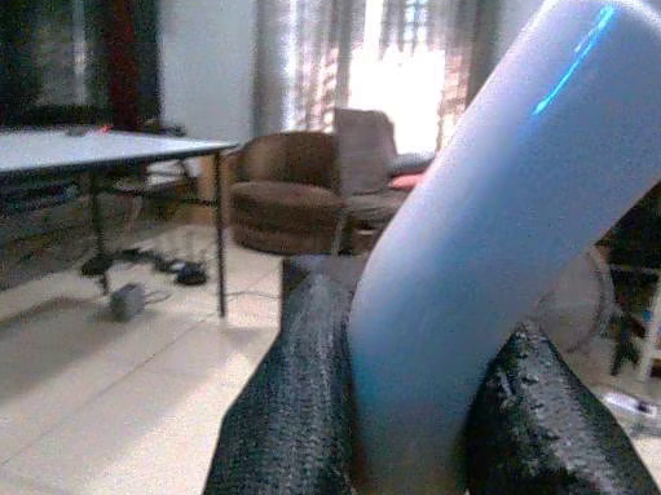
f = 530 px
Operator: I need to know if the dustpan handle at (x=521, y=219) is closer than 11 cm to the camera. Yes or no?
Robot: yes
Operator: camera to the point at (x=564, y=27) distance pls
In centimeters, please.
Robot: 6.3 cm or so.
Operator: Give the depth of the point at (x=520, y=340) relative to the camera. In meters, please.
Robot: I'd say 0.073 m.
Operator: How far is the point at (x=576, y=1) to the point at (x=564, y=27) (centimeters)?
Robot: It's about 0.4 cm.
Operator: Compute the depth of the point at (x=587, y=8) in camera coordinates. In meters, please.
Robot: Its depth is about 0.062 m.
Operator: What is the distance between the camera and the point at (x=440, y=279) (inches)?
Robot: That's 2.6 in.
